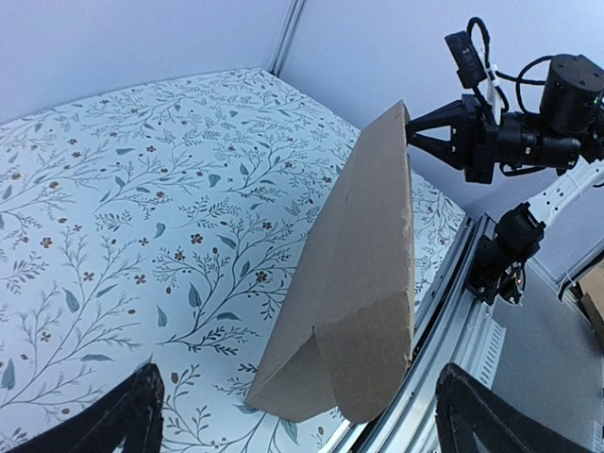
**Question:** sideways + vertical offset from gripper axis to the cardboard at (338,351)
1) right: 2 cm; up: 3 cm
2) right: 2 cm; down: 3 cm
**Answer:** 2)

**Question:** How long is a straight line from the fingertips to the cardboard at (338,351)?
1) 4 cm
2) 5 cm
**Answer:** 2)

